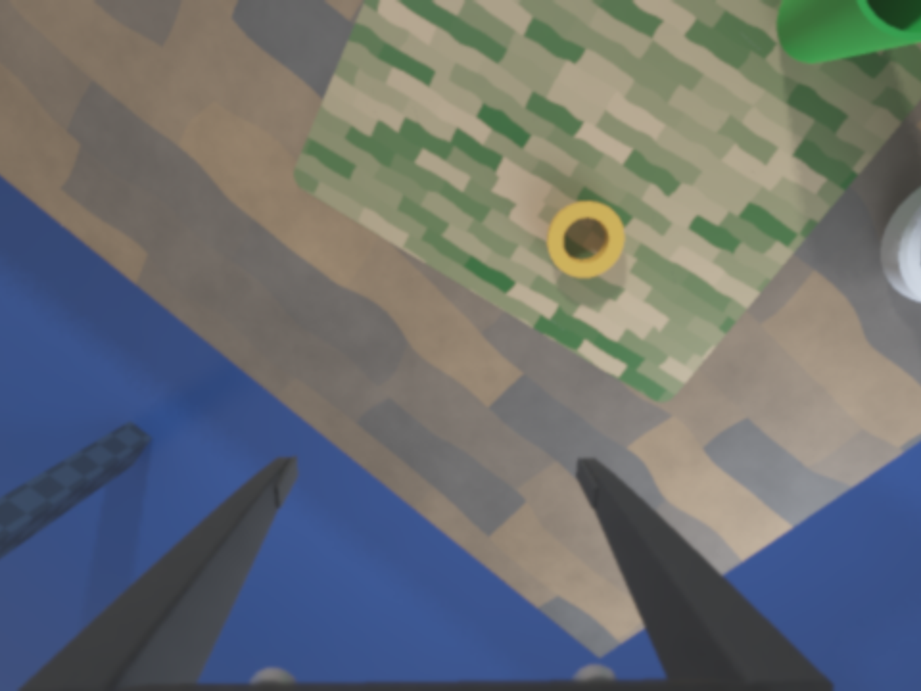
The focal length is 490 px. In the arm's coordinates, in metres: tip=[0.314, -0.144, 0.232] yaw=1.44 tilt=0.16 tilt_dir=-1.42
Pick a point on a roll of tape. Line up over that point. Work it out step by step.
Roll of tape: pixel (607, 248)
Going straight down, the gripper lands at: (493, 283)
Gap right in the image ≈ 0.079 m
Gap up in the image ≈ 0.033 m
Image right, in the arm's axes = (cos(yaw), sin(yaw)) = (cos(1.44), sin(1.44)) = (0.130, 0.991)
Image up, in the arm's axes = (-sin(yaw), cos(yaw)) = (-0.991, 0.130)
Move = gap right × image right + gap up × image up = 0.079 × (0.130, 0.991) + 0.033 × (-0.991, 0.130) = (-0.022, 0.083) m
Target = tip + move = (0.314, -0.144) + (-0.022, 0.083) = (0.292, -0.061) m
Distance to move = √((-0.022)² + 0.083²) = 0.086 m
Already lined up (within 0.02 m)? 0.086 ≥ 0.02, so no
